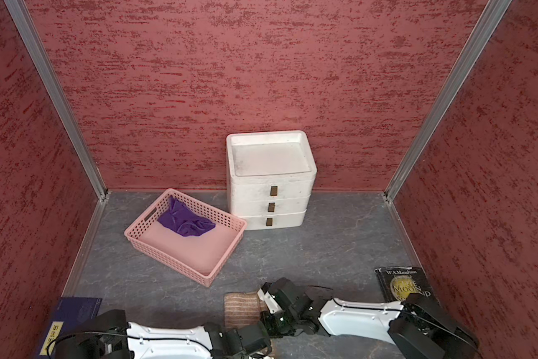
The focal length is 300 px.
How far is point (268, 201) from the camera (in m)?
1.00
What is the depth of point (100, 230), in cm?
111.9
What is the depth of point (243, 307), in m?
0.91
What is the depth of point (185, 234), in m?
1.07
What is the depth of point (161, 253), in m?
0.97
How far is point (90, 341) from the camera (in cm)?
47.8
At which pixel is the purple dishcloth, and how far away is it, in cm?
(179, 219), 110.0 cm
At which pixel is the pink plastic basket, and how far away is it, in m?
(201, 257), 1.039 m
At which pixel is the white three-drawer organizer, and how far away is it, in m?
(268, 194), 0.977 m
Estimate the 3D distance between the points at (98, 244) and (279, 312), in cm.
68.2
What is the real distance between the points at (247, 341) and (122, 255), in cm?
59.3
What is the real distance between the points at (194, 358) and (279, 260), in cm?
55.8
